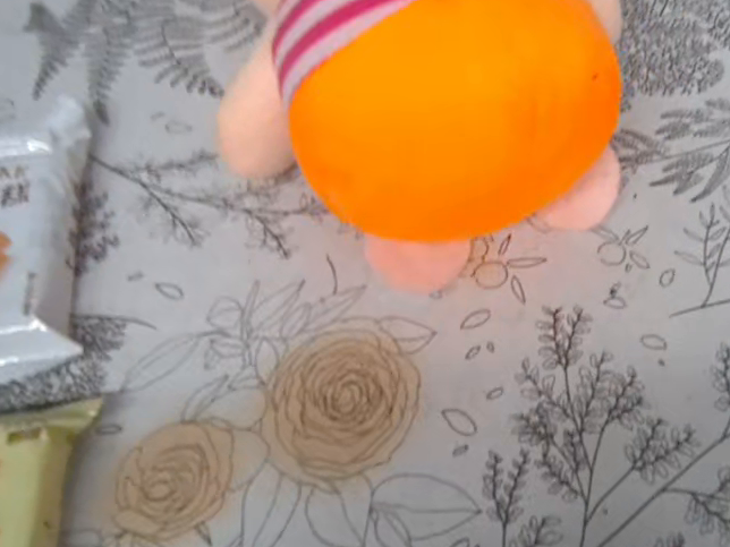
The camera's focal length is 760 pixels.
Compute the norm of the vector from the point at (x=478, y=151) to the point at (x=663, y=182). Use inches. Around 3.0 inches.
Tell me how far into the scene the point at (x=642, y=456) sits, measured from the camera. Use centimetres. Around 18.8 centimetres.
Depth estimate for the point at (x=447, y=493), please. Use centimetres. Around 19.2 centimetres.
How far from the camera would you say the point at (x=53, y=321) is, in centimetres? Around 22.2 centimetres.
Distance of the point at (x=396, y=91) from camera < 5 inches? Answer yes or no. No.
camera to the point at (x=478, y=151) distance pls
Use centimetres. Around 19.1 centimetres.
